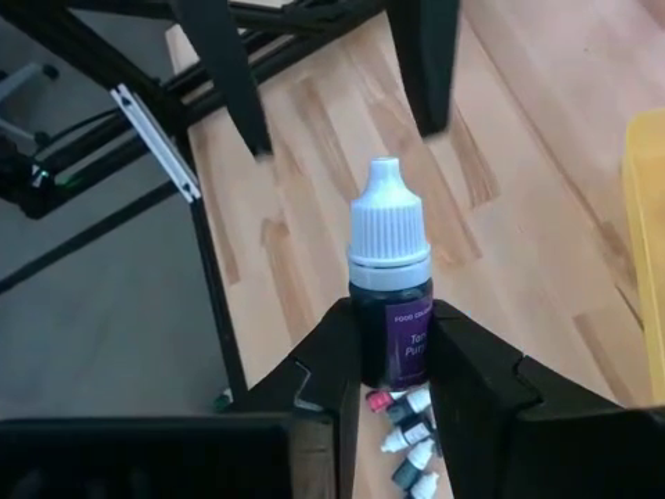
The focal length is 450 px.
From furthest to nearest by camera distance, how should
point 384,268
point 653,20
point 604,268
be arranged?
point 653,20, point 604,268, point 384,268

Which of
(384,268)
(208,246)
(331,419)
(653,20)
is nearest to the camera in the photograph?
(331,419)

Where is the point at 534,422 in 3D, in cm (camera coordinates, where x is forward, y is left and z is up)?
(5.6, -2.6, -2.2)

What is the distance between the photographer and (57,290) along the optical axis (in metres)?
1.864

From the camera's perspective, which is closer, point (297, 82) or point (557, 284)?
point (557, 284)

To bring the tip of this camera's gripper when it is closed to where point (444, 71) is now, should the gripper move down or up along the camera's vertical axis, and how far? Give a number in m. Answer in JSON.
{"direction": "up", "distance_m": 0.059}

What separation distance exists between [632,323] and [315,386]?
38.1 cm

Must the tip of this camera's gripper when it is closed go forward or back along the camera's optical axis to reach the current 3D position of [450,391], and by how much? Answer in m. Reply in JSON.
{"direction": "back", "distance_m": 0.022}

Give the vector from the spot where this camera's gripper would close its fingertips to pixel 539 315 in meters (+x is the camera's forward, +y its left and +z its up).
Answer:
(0.273, -0.164, -0.040)

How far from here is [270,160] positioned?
0.543m

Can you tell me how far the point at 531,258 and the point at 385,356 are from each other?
349 mm

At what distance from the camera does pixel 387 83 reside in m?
0.507

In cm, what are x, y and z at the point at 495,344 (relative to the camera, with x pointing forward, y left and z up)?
(8.0, -3.0, -1.7)

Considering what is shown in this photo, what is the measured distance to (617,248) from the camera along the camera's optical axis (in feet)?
1.215

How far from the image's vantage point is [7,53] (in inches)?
97.32

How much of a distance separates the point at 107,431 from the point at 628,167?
423 millimetres

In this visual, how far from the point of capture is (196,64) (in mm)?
608

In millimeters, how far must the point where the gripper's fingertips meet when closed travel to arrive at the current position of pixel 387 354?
18

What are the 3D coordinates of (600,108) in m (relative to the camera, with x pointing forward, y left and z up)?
(0.405, -0.253, 0.132)

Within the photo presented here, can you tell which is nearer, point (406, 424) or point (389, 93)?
point (406, 424)

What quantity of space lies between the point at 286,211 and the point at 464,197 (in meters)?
0.200

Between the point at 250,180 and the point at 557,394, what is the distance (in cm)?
51.3

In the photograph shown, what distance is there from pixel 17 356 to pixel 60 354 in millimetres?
238

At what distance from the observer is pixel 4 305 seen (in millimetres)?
1966

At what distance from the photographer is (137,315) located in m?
1.662

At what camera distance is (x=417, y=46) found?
103 millimetres

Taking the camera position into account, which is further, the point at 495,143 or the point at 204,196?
the point at 204,196
